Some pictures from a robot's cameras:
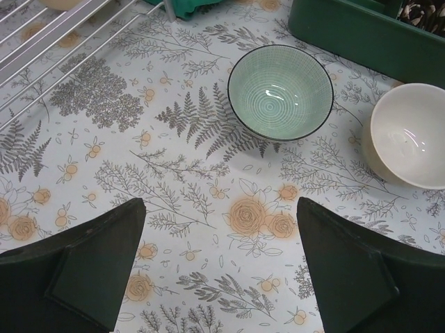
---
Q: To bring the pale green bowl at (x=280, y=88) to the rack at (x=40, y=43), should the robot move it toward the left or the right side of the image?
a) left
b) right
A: a) left
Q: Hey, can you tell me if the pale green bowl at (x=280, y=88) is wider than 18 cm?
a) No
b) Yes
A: a) No
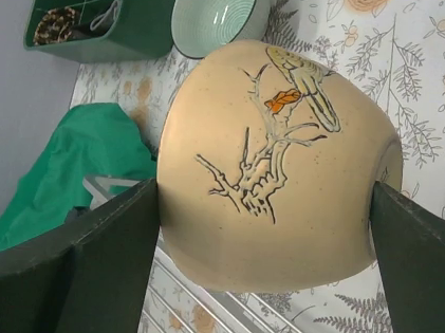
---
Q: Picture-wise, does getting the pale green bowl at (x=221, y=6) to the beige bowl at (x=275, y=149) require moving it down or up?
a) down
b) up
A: a) down
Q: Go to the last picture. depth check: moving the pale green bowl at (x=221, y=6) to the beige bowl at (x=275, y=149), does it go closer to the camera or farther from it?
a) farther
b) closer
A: b) closer
